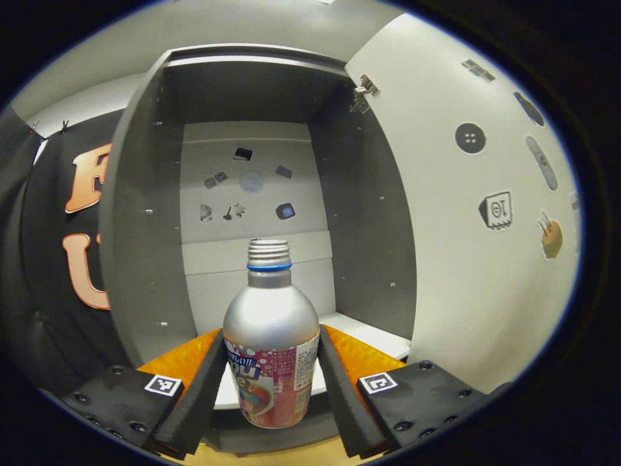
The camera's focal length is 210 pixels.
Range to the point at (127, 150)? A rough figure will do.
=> 141 millimetres
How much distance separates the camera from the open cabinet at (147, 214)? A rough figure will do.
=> 215 millimetres
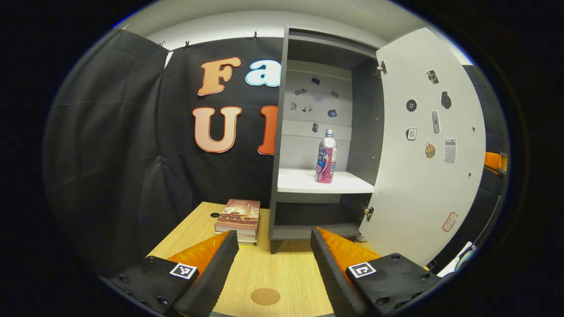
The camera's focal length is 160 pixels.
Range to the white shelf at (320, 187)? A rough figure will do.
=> 486 millimetres
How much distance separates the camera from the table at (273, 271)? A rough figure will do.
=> 430 millimetres
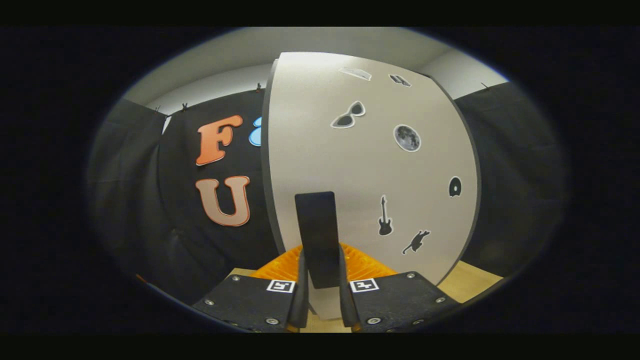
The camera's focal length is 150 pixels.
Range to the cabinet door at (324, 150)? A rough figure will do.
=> 163 millimetres
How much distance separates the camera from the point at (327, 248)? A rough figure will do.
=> 129 millimetres
